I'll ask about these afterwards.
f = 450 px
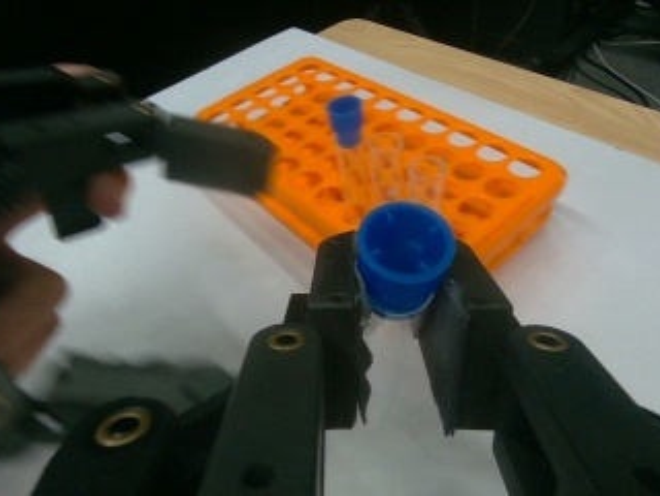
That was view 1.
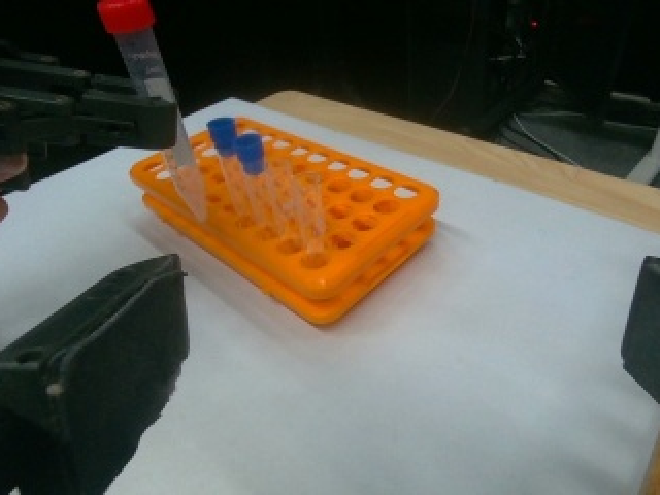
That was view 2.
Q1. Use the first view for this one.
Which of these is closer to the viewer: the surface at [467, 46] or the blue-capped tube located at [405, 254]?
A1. blue-capped tube located at [405, 254]

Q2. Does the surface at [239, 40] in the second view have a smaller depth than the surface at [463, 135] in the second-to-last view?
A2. No

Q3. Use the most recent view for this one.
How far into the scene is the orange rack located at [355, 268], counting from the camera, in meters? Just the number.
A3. 0.267

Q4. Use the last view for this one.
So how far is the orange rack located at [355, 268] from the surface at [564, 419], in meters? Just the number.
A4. 0.136

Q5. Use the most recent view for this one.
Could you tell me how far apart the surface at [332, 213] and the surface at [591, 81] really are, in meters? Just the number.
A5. 1.587

